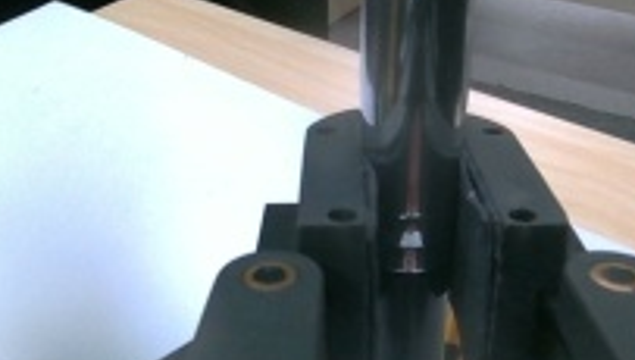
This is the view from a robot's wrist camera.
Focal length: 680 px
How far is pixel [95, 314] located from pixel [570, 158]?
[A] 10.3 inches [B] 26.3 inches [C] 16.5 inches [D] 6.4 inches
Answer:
A
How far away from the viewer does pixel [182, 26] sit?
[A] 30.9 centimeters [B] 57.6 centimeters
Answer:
B
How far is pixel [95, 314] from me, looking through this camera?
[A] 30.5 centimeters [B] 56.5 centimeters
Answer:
A
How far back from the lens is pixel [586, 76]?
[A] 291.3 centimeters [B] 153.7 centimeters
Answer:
B
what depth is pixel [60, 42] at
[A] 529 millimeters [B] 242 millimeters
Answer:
A
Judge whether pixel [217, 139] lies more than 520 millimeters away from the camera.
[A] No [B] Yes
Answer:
A
